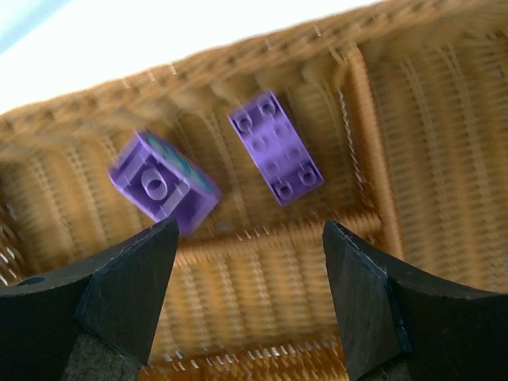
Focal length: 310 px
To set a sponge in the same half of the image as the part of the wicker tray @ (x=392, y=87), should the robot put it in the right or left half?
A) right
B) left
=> A
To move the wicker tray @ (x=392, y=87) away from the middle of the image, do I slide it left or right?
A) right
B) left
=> A
